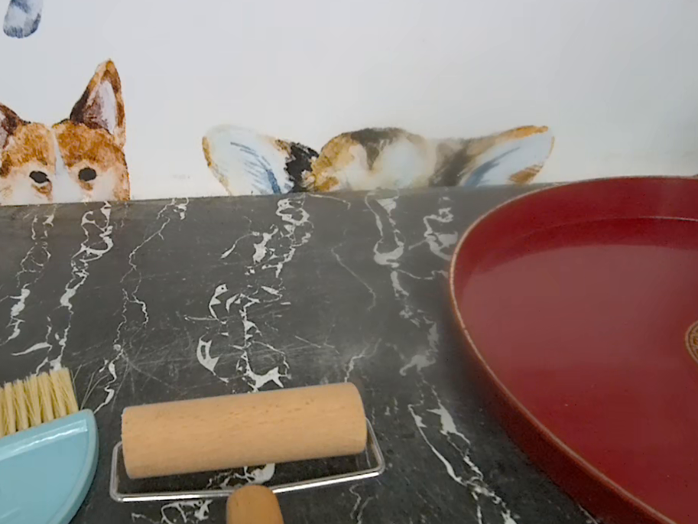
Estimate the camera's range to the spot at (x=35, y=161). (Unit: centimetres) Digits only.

41.8

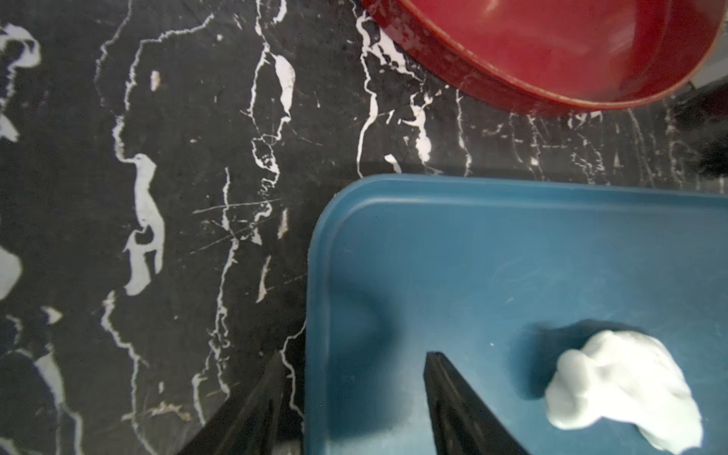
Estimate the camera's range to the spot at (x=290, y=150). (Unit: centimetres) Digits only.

11.7

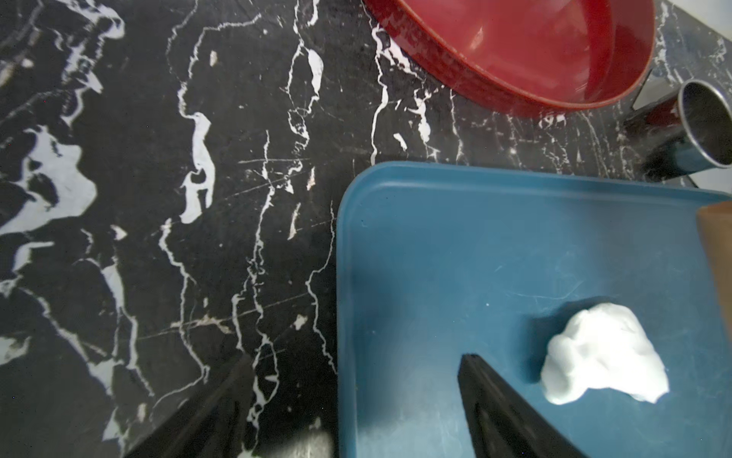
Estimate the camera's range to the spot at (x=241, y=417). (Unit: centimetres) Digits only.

8.7

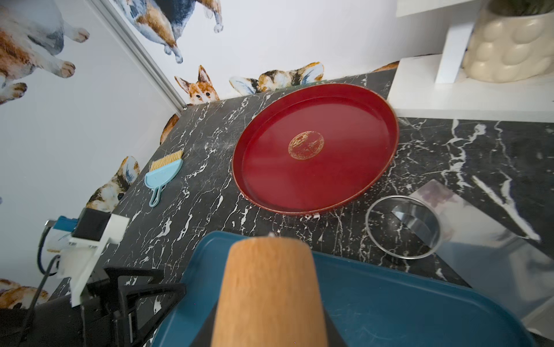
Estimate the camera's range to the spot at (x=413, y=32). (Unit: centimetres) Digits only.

39.1

